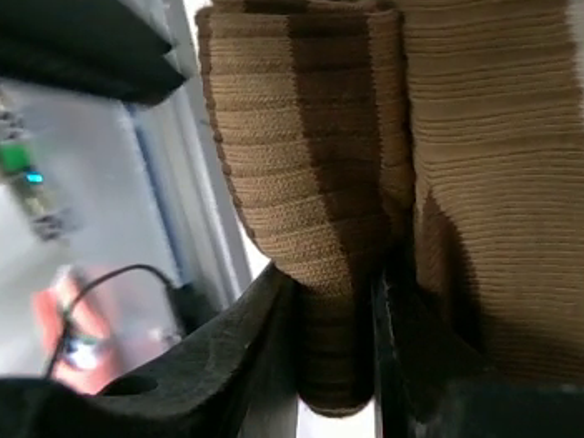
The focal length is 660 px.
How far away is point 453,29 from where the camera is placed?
96 millimetres

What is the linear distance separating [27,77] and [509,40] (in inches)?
2.46

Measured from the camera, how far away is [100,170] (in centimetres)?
42.8

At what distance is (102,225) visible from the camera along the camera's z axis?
1.656 ft

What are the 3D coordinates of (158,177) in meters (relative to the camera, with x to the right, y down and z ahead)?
(-0.060, -0.019, 0.307)

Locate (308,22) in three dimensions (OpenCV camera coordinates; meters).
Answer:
(0.003, -0.032, 0.106)

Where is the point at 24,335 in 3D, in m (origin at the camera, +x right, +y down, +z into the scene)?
(-0.464, 0.202, 1.208)

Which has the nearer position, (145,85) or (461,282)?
(145,85)

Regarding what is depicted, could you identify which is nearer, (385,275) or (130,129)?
(385,275)

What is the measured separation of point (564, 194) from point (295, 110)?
0.046 metres

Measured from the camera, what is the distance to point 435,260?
0.116m

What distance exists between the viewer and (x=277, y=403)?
92mm

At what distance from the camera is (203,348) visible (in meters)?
0.092

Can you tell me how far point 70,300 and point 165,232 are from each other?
48.7 centimetres

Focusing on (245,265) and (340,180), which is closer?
(340,180)

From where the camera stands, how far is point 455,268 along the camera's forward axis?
0.375 feet

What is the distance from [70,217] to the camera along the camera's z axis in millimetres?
669

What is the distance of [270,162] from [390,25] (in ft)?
0.102

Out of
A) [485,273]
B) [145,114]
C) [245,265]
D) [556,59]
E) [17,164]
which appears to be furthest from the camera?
[17,164]

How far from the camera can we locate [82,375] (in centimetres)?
72.4

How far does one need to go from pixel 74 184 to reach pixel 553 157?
51.3cm

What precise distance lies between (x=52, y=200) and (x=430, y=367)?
2.331 feet

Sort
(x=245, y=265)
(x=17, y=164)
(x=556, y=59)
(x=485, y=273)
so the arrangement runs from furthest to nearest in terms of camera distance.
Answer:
(x=17, y=164) > (x=245, y=265) > (x=485, y=273) > (x=556, y=59)
